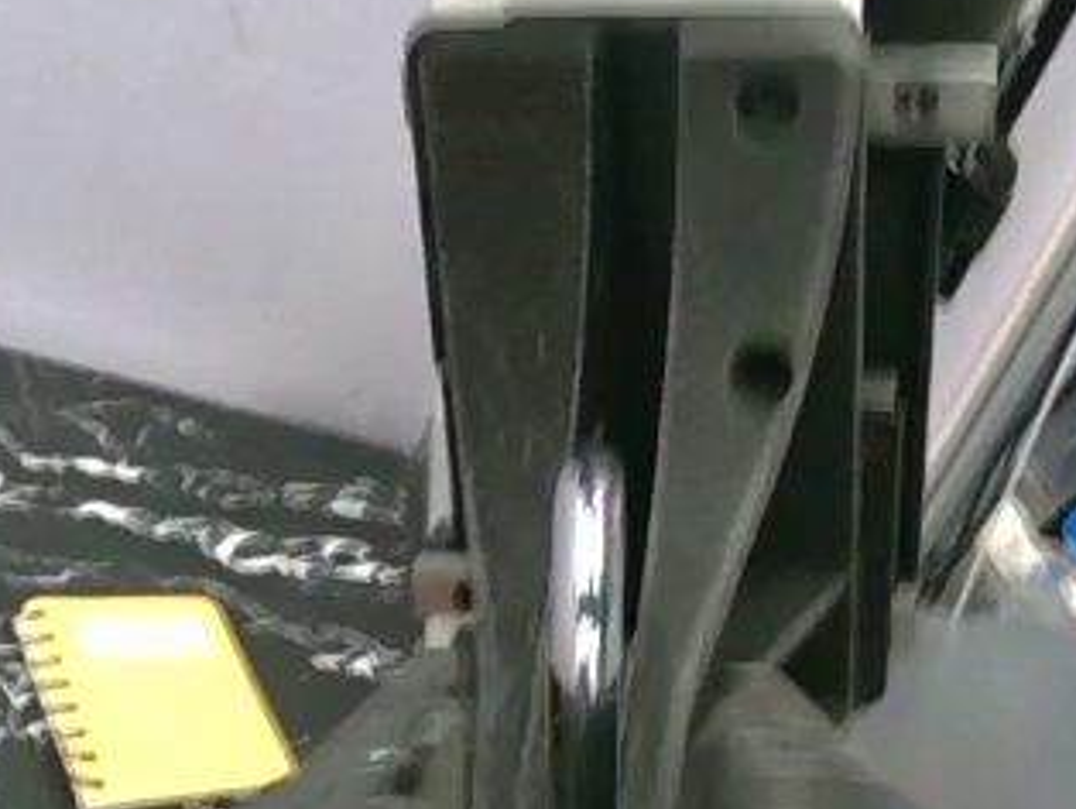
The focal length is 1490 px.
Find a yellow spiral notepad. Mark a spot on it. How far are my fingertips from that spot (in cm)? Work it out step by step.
Where the fingertips would meet: pixel (590, 685), depth ~ 14.9 cm
Yellow spiral notepad: pixel (155, 704), depth ~ 56.5 cm
Ahead = object depth - fingertip depth = 56.5 - 14.9 = 41.6 cm
Right of the fingertips ~ -17.2 cm
Down from the fingertips ~ 5.7 cm
Straight-line distance = sqrt(ahead**2 + right**2 + down**2) = sqrt(41.6**2 + (-17.2)**2 + 5.7**2) = 45.4 cm
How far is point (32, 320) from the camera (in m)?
0.748
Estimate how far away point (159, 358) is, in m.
0.766
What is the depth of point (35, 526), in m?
0.637
